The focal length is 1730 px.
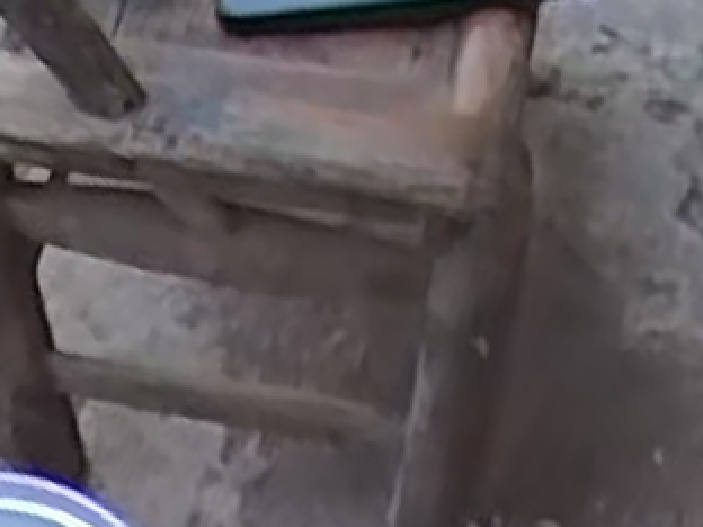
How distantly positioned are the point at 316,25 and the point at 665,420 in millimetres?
327

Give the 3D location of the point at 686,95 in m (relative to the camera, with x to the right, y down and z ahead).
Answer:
(0.206, -0.105, 1.109)

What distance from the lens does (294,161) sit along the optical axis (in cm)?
68.0

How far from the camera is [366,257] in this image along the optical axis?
0.73 meters

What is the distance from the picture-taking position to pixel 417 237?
2.330ft

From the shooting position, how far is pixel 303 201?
2.326 ft

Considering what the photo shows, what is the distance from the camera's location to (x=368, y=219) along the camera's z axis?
0.70 m

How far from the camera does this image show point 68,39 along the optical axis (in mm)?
658

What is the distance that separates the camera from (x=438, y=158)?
2.233 ft

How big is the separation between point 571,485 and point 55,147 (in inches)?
14.67

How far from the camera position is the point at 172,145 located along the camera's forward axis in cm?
69.1

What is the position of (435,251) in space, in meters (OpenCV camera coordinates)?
(0.033, -0.005, 0.707)

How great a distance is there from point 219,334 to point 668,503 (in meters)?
0.26

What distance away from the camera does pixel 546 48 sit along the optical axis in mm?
1141

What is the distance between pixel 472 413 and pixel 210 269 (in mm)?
131

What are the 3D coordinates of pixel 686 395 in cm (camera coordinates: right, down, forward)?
(17.9, 7.0, 97.6)

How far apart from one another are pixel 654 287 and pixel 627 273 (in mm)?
17

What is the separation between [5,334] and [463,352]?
0.690 feet
